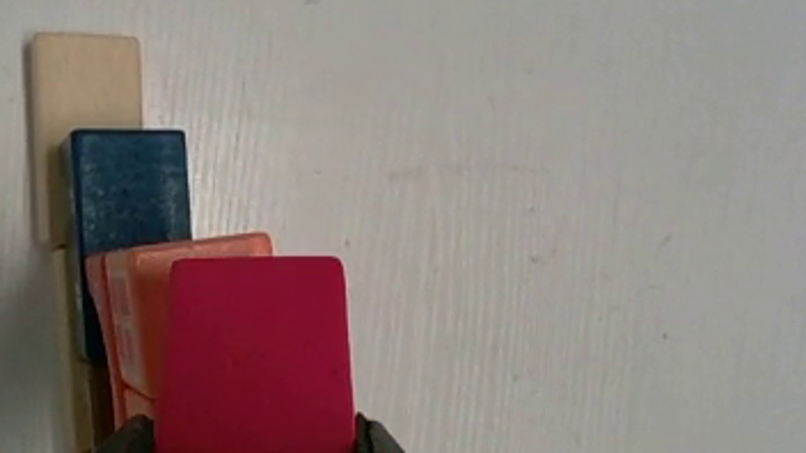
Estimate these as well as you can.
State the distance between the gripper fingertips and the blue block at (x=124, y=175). about 10.7 cm
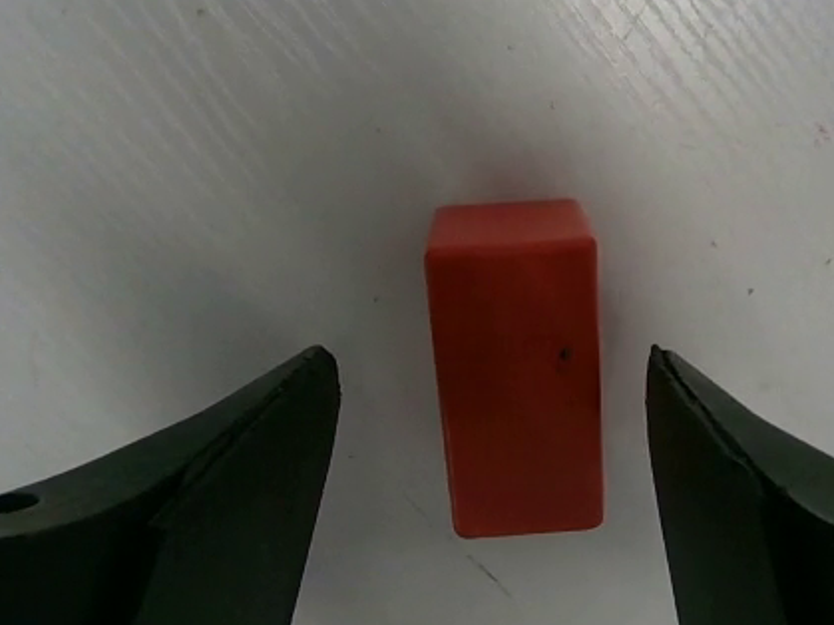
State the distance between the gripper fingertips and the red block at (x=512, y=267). about 2.6 cm
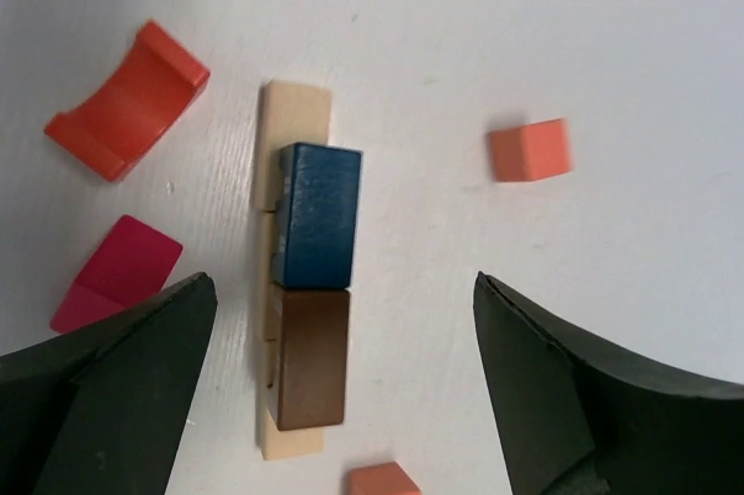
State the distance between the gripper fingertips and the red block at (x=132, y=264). about 10.3 cm
